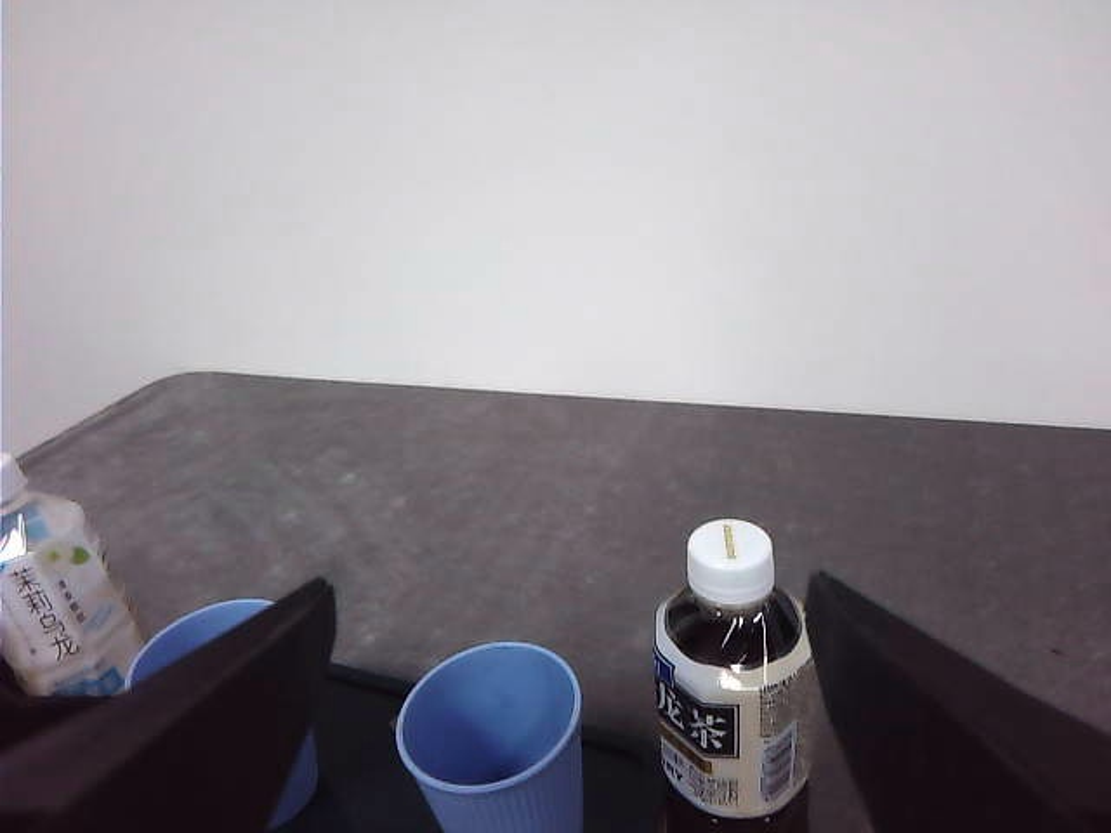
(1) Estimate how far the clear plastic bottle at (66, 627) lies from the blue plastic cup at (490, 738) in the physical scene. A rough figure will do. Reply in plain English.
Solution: That's roughly 226mm.
